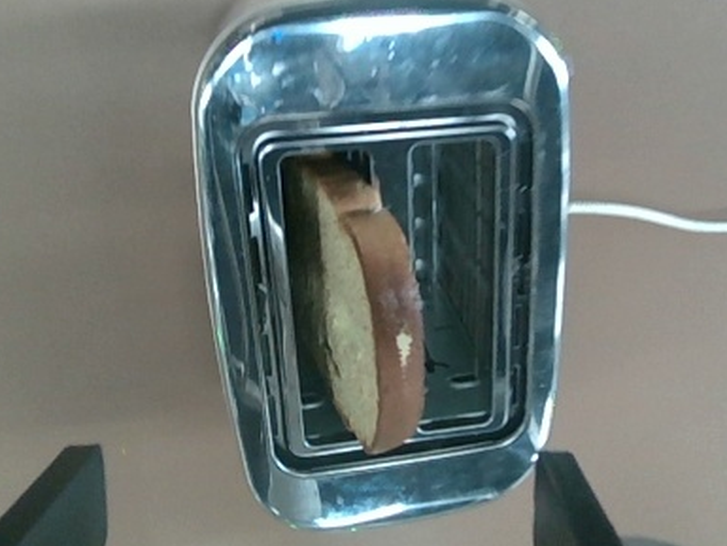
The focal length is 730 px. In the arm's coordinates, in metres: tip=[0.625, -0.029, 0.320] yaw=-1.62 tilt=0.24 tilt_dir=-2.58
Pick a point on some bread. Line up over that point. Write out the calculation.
Bread: at (357, 303)
Spot straight below the gripper: (295, 229)
Error right in the image ≈ 0.020 m
Error up in the image ≈ -0.012 m
Image right, in the arm's axes = (cos(yaw), sin(yaw)) = (cos(-1.62), sin(-1.62)) = (-0.049, -0.999)
Image up, in the arm's axes = (-sin(yaw), cos(yaw)) = (0.999, -0.049)
Move = error right × image right + error up × image up = 0.020 × (-0.049, -0.999) + (-0.012) × (0.999, -0.049) = (-0.013, -0.019) m
Target = tip + move = (0.625, -0.029) + (-0.013, -0.019) = (0.612, -0.048) m
Length of the move = √((-0.013)² + (-0.019)²) = 0.023 m
Lined up before moving (within 0.02 m)? 0.023 ≥ 0.02, so no
